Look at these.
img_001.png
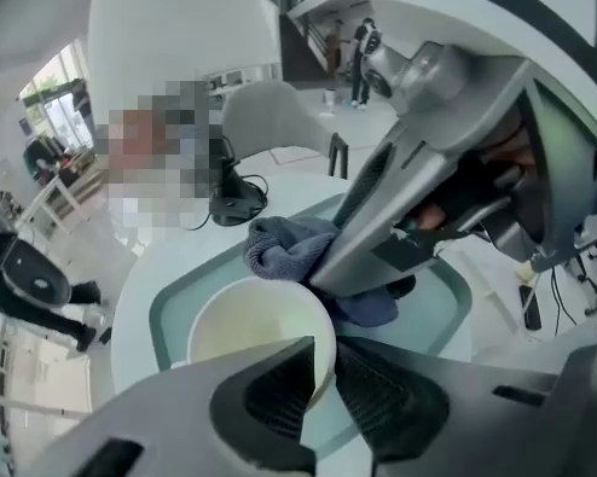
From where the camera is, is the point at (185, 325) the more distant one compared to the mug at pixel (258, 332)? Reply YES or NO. YES
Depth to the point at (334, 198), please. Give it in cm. 28.5 centimeters
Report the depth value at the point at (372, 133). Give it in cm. 216.0 centimeters
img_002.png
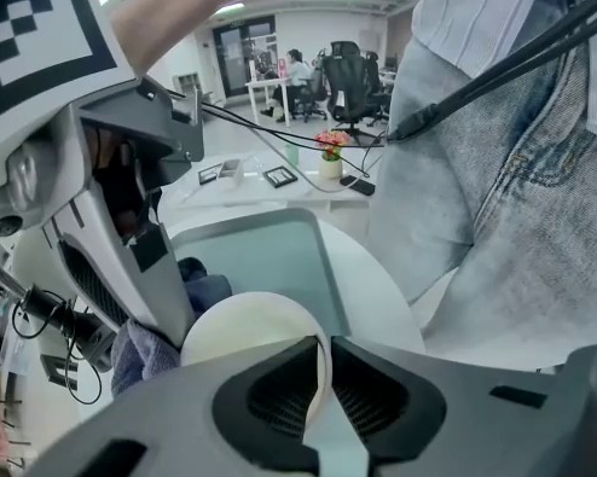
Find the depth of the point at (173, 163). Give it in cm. 10.2 centimeters
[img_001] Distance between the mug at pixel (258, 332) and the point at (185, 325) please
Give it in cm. 12.9 centimeters
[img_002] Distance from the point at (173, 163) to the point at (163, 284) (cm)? 7.4 centimeters
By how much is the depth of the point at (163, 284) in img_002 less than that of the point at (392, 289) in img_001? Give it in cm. 4.5 centimeters
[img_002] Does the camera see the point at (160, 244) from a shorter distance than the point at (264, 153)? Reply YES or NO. YES
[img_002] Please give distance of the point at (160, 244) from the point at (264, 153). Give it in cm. 110.6 centimeters
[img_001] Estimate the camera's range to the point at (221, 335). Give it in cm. 11.9 centimeters
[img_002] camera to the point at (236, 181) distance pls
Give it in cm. 79.6 centimeters
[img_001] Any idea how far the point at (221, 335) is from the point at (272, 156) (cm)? 196.9 centimeters
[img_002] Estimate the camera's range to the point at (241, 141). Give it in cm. 263.6 centimeters
